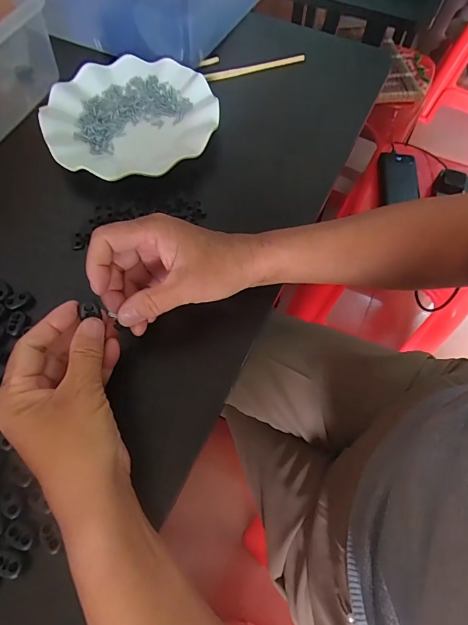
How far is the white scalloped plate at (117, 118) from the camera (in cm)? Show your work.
Edges: (37, 118), (219, 118)
Actual size: about 20.0 cm
Size in the image = 219 - 37 = 182 px
Focal length: about 380 px
Depth = focal length * actual size / size in the image = 380 * 20.0 / 182 = 41.8 cm
